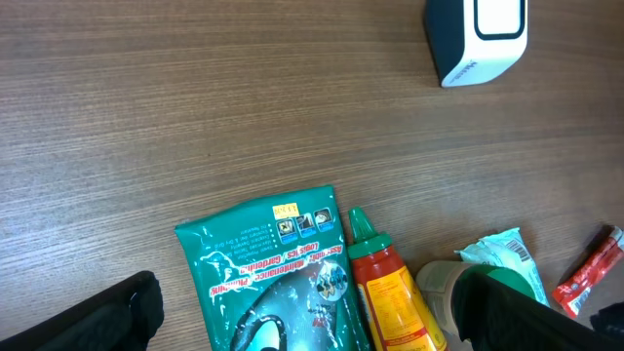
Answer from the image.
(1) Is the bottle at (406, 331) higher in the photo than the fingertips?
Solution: No
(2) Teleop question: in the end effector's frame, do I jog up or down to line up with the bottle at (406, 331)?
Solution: Down
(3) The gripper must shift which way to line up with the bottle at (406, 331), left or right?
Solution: Right
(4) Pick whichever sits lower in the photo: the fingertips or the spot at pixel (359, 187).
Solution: The fingertips
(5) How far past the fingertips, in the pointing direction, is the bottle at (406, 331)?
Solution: 0.102 m
